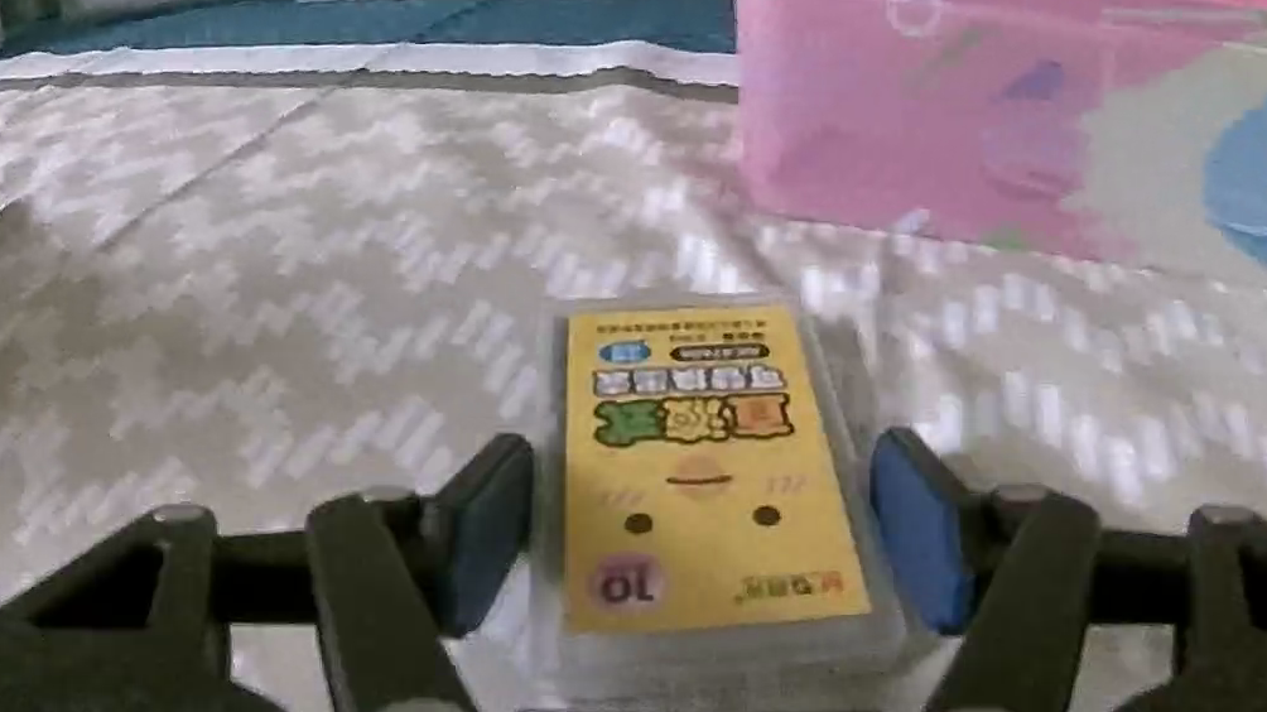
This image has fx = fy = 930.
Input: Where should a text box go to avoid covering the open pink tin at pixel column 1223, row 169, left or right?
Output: left
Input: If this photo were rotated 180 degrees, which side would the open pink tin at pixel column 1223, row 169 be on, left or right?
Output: left
